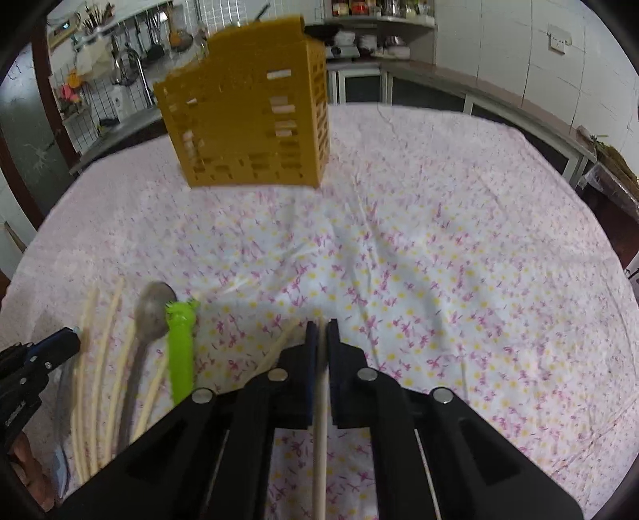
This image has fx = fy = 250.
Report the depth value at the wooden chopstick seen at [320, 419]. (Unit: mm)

95

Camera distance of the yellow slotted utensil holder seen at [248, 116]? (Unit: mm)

172

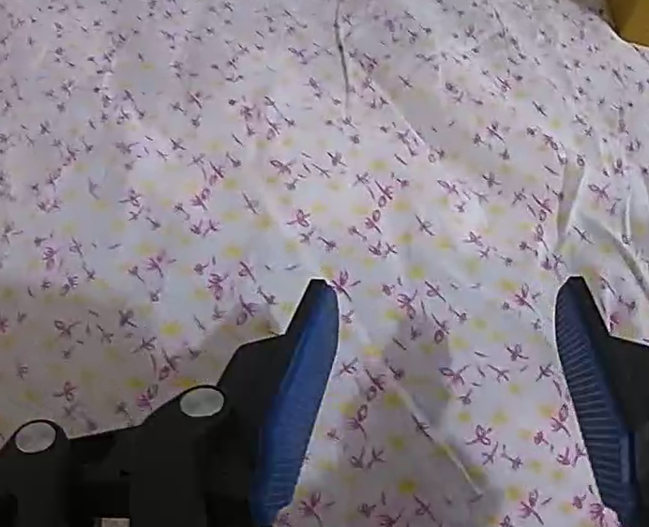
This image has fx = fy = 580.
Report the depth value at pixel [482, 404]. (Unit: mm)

153

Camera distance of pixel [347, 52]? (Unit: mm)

225

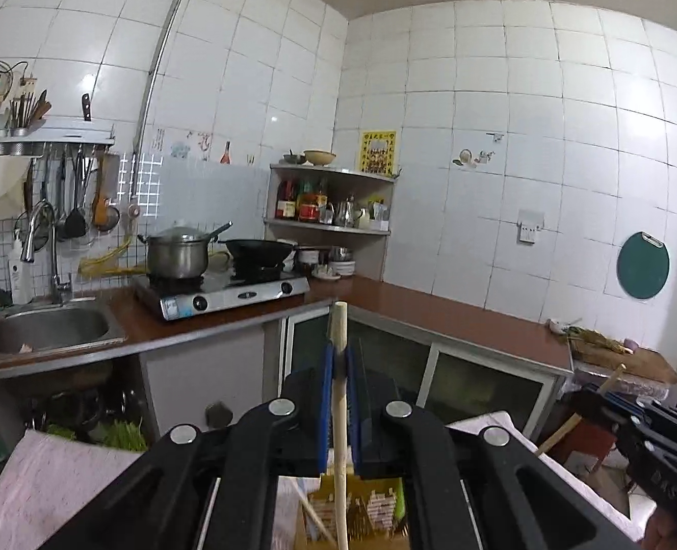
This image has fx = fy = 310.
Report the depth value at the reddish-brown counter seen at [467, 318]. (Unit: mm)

1393

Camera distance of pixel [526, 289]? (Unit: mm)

1448

